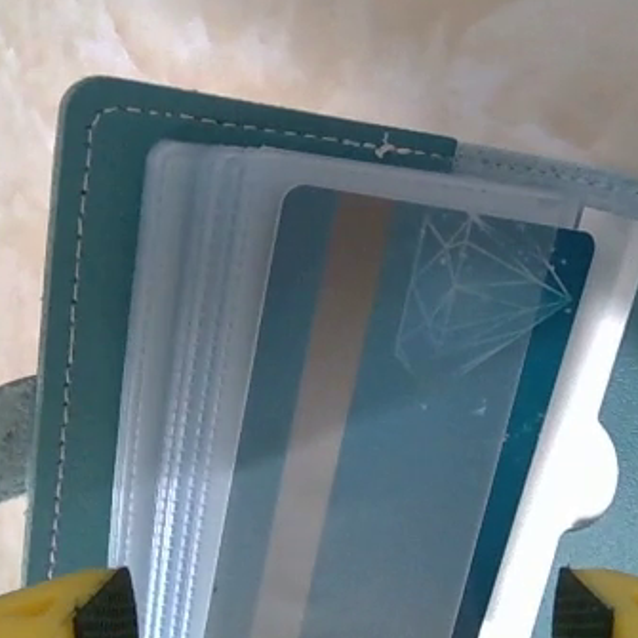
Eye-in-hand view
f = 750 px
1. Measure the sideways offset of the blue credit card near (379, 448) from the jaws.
0.6 centimeters right
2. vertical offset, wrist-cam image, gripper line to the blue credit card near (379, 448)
0.3 centimeters up
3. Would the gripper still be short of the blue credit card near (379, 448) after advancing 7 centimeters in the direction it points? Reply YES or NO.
NO
